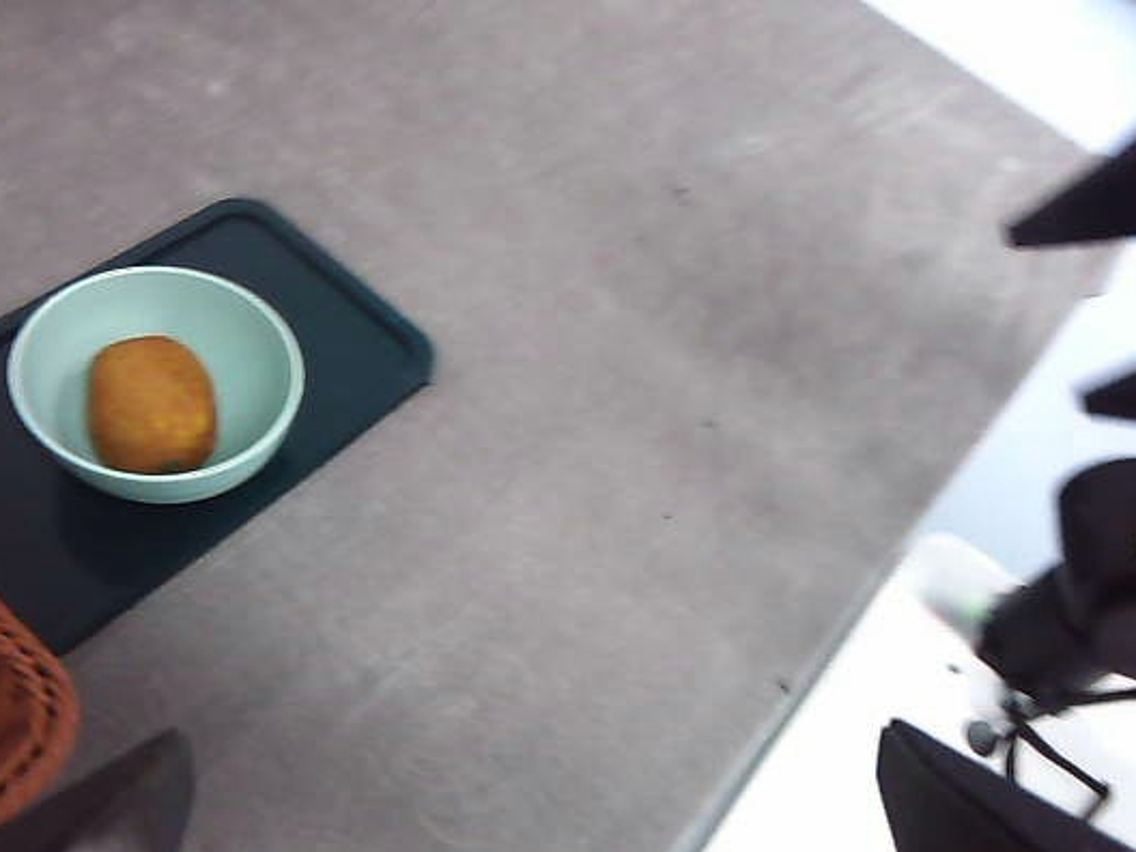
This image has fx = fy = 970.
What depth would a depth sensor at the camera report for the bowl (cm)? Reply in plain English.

48.8cm or so.

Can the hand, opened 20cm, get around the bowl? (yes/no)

Yes

